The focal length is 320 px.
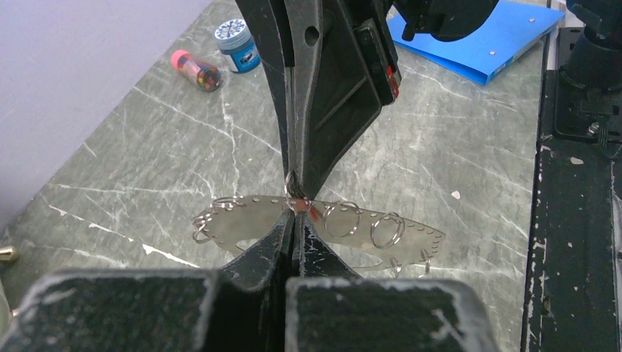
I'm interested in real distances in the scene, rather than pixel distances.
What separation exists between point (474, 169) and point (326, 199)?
0.176 m

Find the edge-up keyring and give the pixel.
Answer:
[242,221]

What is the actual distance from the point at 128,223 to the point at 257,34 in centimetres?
38.4

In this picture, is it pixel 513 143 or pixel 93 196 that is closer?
pixel 513 143

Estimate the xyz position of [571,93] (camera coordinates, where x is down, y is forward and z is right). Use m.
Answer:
(-0.101, 0.373, 0.312)

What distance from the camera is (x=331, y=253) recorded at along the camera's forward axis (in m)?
0.093

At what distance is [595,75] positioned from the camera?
1.168 feet

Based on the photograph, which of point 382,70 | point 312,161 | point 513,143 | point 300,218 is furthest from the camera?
point 513,143

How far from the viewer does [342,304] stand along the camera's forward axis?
0.032 m

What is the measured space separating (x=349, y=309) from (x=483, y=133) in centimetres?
41.9

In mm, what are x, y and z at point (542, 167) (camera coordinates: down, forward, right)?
(-11, 344, 255)

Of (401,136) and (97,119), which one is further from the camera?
(97,119)

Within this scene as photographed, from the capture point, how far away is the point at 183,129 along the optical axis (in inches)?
20.95

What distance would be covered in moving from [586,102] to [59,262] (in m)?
0.703

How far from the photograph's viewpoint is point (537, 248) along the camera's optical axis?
30.2 centimetres

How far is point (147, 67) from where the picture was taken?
67.3 centimetres

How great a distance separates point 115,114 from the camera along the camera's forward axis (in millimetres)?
609

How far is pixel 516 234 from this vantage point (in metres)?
0.314
